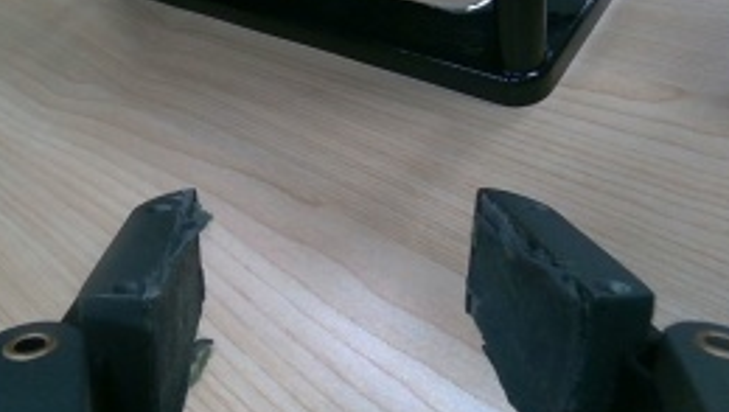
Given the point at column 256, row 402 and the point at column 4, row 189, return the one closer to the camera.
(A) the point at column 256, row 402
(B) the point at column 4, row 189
(A) the point at column 256, row 402
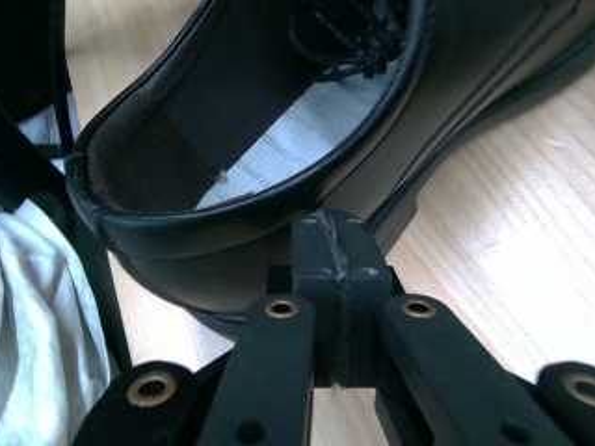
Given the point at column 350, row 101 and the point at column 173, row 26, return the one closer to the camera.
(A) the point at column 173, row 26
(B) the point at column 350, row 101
(B) the point at column 350, row 101
